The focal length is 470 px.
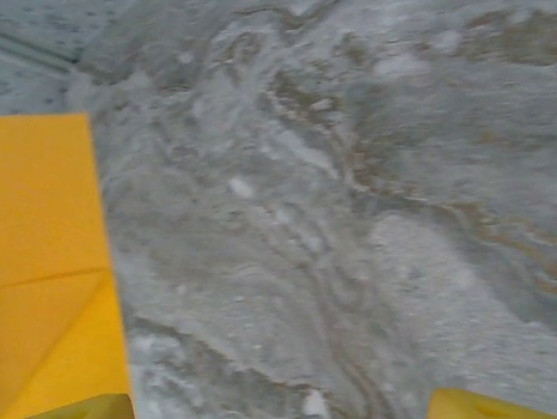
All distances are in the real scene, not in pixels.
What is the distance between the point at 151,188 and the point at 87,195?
21.8 cm

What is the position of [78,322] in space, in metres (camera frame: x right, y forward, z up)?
(-0.113, 0.257, -0.064)

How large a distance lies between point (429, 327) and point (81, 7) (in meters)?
0.622

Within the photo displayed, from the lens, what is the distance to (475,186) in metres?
0.246

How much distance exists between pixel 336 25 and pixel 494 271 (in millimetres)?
203

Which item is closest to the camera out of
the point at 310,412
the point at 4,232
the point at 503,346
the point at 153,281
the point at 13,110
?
the point at 503,346

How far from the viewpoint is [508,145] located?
237 mm

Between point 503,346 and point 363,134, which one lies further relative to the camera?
point 363,134

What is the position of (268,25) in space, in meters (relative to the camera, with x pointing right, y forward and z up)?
(-0.008, 0.393, 0.151)

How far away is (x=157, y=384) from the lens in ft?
1.409

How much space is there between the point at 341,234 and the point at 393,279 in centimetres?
4.9

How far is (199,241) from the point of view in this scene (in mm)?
416

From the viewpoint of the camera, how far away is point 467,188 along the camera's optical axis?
9.79 inches

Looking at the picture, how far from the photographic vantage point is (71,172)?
0.278m

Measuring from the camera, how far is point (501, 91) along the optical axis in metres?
0.245

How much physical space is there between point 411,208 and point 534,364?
0.335 ft

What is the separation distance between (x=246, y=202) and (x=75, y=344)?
17.1 cm

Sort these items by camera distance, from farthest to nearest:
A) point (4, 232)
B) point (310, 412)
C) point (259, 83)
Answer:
point (259, 83) > point (310, 412) > point (4, 232)

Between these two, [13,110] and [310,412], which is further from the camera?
[13,110]

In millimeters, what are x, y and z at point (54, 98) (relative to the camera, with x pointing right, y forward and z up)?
(-357, 749, 175)

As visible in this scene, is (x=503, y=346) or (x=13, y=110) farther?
(x=13, y=110)

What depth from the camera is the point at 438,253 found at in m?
0.254

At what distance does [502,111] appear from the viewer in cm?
24.2
